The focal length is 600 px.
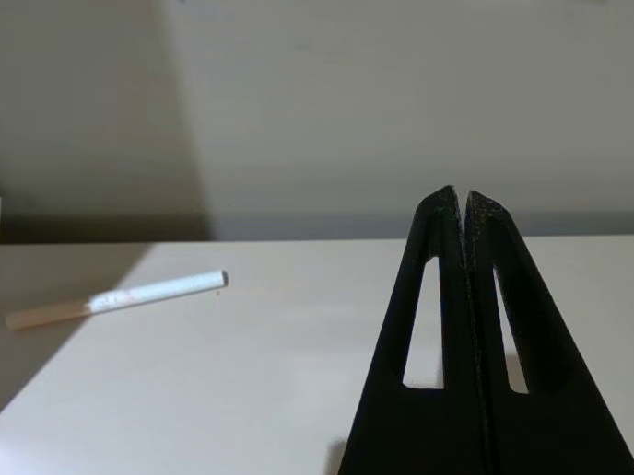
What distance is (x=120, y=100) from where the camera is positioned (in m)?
0.259

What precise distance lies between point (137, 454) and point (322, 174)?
148mm

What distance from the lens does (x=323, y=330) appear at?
274 mm

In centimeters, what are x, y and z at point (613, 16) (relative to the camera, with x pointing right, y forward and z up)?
(11.9, 22.5, 9.0)

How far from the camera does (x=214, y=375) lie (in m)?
0.261

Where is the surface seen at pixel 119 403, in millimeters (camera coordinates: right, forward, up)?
(-77, 254, -66)

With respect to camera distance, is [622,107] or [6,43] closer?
[6,43]

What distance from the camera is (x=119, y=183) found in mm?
304

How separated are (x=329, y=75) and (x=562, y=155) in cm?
13.4

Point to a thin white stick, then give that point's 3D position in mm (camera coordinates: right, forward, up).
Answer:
[117, 297], at (-84, 274, -26)

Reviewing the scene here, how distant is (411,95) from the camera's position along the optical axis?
260 mm

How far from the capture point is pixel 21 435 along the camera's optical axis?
247 millimetres

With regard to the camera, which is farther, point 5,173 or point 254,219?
point 254,219

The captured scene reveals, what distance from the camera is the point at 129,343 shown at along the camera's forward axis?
0.879ft

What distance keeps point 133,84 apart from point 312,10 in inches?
3.13

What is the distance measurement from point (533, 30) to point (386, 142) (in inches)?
3.36

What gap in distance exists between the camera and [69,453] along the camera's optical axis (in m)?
0.243

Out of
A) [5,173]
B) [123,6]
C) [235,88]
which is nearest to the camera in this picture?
[123,6]
